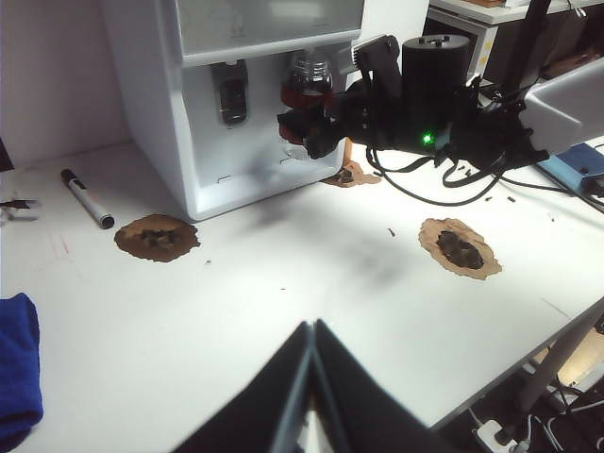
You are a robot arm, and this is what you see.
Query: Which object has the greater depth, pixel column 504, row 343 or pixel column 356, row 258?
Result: The more distant is pixel column 356, row 258.
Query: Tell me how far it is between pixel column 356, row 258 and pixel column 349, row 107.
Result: Around 18.5 cm.
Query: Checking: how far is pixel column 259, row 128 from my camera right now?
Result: 59.8 cm, roughly.
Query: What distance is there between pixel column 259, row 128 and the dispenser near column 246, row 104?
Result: I get 8.6 cm.
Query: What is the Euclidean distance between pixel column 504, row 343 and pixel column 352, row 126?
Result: It's about 28.8 cm.
